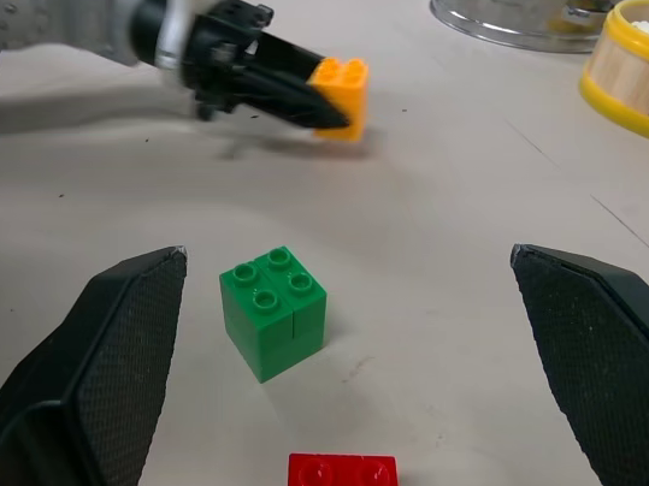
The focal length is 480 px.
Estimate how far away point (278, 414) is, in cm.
17.6
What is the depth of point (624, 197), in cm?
28.6
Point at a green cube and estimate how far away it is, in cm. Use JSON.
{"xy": [275, 303], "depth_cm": 16.9}
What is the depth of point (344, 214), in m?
0.26
